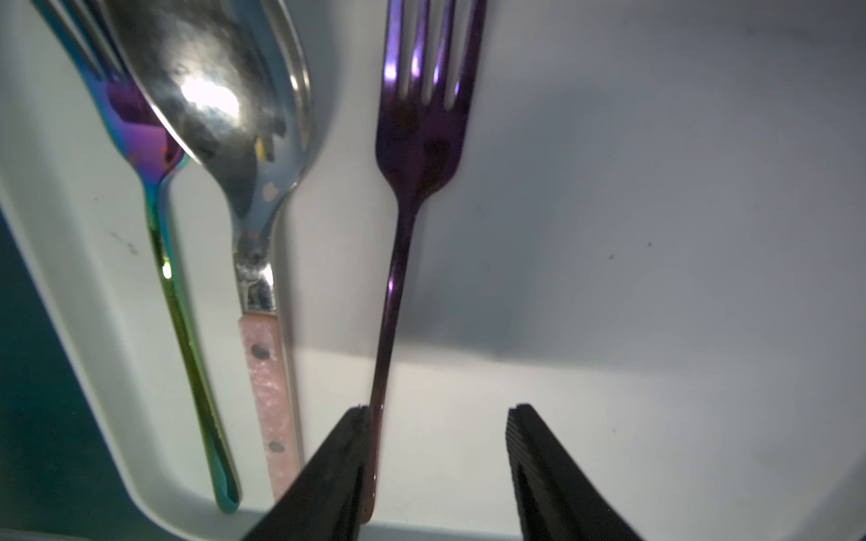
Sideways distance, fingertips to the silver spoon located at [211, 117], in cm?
left: 5.6 cm
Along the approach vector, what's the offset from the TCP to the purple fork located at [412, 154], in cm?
2.8 cm
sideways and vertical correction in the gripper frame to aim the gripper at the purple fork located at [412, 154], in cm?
left: 0.6 cm, then up: 7.5 cm
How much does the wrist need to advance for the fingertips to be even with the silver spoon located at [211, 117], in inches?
0.8 in
